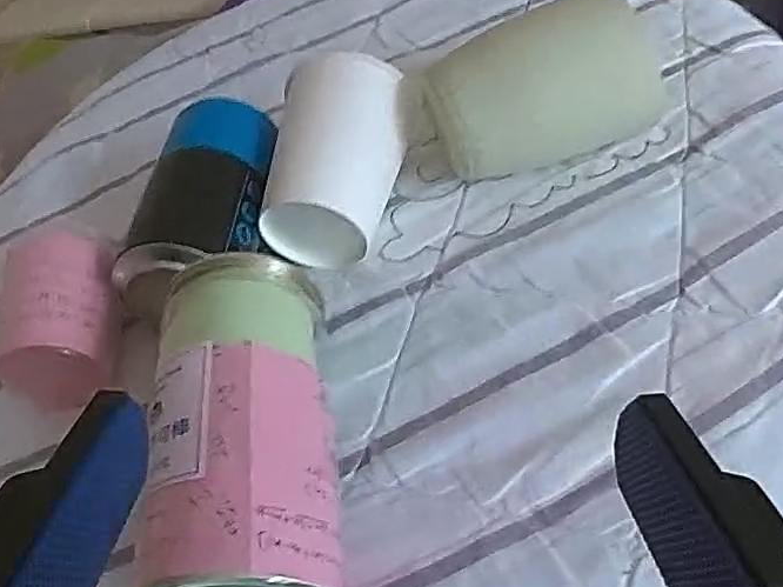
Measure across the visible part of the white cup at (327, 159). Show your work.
Physical size ≈ 6.0 cm
Opposite edges: (274, 148), (398, 174)
Apparent size = √((398 - 274)² + (174 - 148)²) = 127 px
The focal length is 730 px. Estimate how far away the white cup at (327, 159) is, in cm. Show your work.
Depth = focal length · physical size / apparent size = 730 · 6.0 / 127 = 34.5 cm
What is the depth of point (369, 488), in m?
0.253
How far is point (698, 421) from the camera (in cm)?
23.5
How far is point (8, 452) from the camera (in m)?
0.303
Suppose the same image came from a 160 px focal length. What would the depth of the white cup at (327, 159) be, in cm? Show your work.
Depth = focal length · physical size / apparent size = 160 · 6.0 / 127 = 7.6 cm
